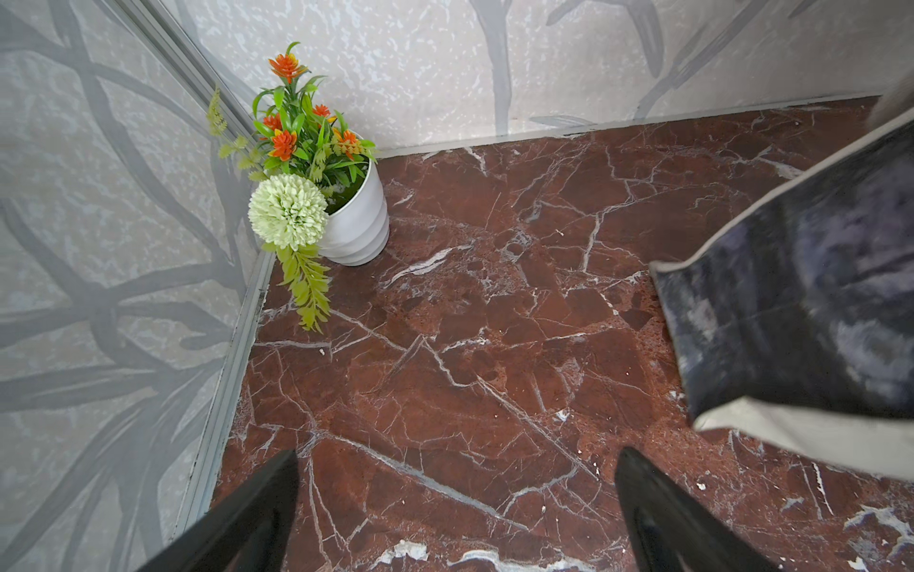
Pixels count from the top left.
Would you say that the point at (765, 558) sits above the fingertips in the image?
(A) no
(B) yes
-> (A)
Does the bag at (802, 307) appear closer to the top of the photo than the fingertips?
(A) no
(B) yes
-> (B)
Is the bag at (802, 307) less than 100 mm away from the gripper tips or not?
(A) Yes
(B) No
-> (B)
